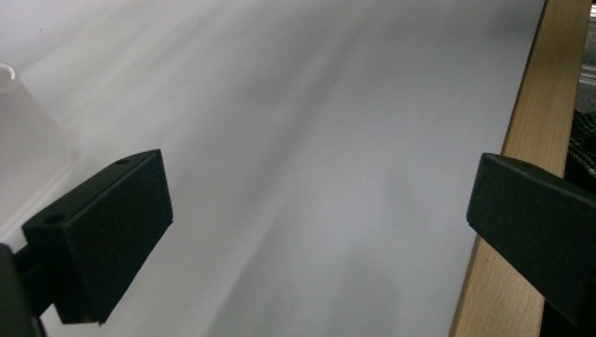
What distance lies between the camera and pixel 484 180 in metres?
0.086

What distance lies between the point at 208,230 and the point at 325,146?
7.4cm

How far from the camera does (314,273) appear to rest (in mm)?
128

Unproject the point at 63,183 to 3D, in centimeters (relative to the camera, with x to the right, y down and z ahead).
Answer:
(-13.1, 0.8, 16.9)

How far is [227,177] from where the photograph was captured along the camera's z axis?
16.0cm

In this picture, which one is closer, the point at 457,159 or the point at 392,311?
the point at 392,311

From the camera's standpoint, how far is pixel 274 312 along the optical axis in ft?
0.396

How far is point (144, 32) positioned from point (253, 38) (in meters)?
0.098

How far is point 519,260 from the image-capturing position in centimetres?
7.6

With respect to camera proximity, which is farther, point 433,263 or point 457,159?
point 457,159

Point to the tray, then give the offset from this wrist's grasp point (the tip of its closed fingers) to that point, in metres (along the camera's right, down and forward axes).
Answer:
(21, 141), offset (-0.141, -0.015, 0.032)

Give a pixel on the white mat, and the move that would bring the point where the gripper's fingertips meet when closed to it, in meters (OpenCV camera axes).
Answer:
[302, 141], offset (-0.007, -0.017, 0.058)

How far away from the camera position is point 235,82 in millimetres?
204

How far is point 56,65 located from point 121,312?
0.214 m

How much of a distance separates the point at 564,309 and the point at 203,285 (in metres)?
0.119

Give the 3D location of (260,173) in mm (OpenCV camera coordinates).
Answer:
(-20, 2, 160)

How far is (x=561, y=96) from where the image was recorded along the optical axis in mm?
171

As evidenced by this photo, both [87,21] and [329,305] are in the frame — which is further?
[87,21]

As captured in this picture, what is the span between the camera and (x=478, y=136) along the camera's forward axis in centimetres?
15.9
